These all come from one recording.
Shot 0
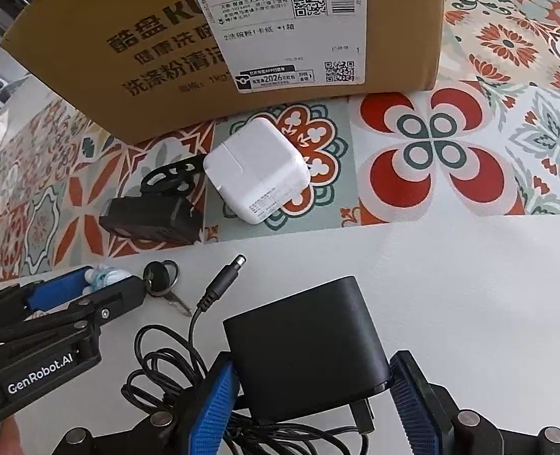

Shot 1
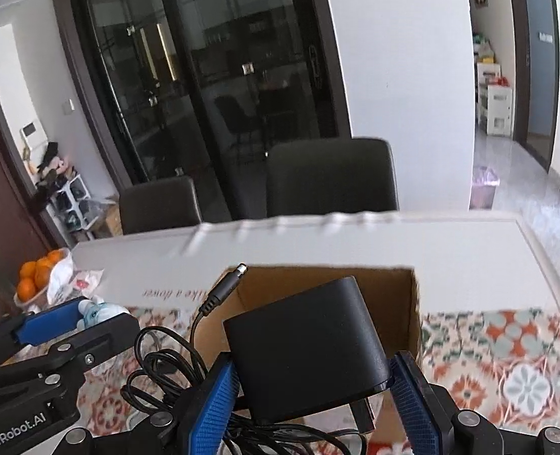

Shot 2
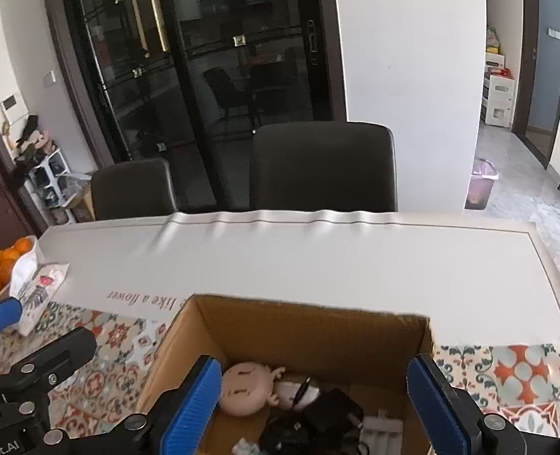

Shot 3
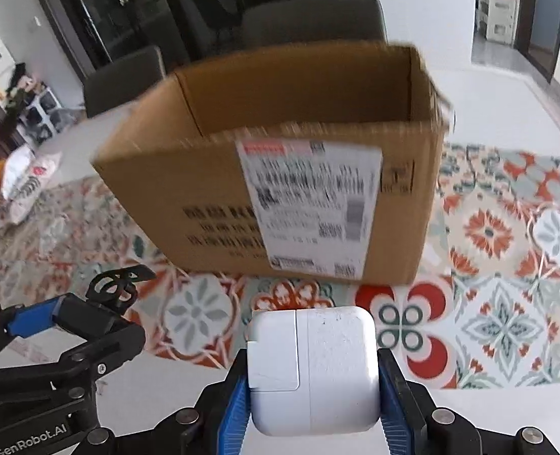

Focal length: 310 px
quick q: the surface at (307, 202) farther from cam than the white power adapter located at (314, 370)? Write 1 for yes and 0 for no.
1
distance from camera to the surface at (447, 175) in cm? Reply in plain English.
About 31.1 cm from the camera.
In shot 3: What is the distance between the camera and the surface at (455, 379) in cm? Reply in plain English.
Roughly 18.6 cm from the viewpoint.
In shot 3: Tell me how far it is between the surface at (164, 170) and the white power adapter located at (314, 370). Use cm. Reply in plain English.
I get 15.8 cm.
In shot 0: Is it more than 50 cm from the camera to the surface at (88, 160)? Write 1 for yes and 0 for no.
0
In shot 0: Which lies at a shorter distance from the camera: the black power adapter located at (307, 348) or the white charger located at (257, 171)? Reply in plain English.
The nearer one is the black power adapter.
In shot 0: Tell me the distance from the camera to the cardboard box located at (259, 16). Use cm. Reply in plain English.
Around 12.7 cm.
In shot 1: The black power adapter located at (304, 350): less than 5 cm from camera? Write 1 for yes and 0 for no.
0
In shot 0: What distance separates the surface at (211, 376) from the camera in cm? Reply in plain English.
9.1 cm, roughly.
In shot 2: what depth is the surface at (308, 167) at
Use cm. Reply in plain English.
78.0 cm or so.
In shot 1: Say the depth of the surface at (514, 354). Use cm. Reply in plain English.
The camera is 32.0 cm from the surface at (514, 354).
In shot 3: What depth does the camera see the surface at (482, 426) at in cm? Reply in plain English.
15.6 cm, roughly.
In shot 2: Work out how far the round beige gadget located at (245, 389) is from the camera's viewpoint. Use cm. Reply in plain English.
Around 31.2 cm.
